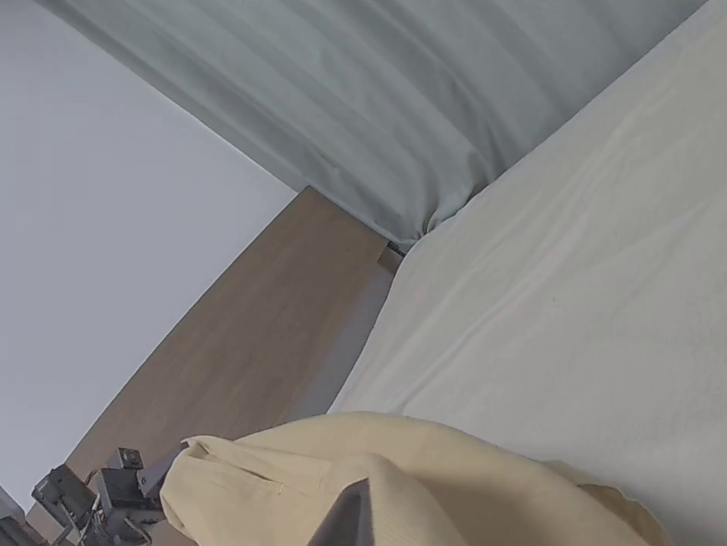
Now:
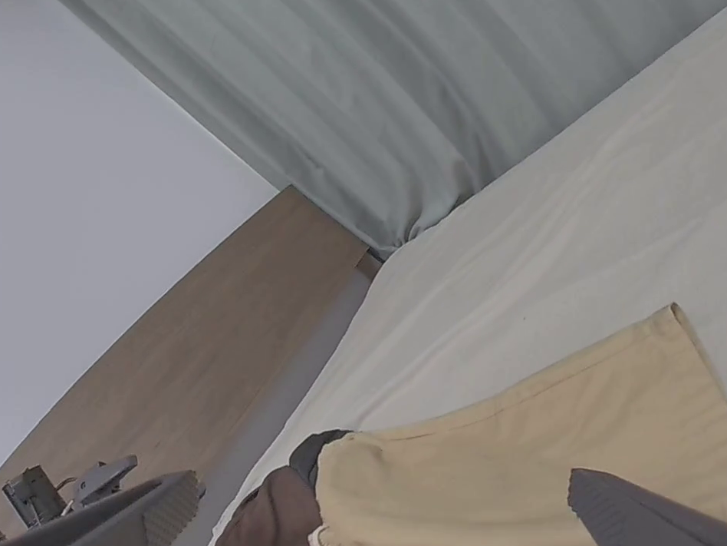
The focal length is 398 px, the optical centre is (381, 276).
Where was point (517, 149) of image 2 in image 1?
[528, 138]
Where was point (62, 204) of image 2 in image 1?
[89, 221]
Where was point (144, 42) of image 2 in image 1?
[154, 57]
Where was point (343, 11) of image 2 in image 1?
[350, 15]
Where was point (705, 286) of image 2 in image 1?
[712, 263]
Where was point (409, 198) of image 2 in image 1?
[426, 191]
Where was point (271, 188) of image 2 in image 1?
[289, 191]
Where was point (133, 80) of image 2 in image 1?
[145, 94]
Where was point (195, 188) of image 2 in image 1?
[216, 196]
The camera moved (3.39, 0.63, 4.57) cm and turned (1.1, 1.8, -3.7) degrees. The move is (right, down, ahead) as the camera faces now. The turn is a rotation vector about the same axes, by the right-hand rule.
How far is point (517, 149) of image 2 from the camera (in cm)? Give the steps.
Same point in image 1: (528, 138)
Lens distortion: too large to triangulate
Depth ≈ 108.9 cm
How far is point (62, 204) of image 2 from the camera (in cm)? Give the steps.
Same point in image 1: (89, 221)
Lens distortion: too large to triangulate
Depth ≈ 102.8 cm
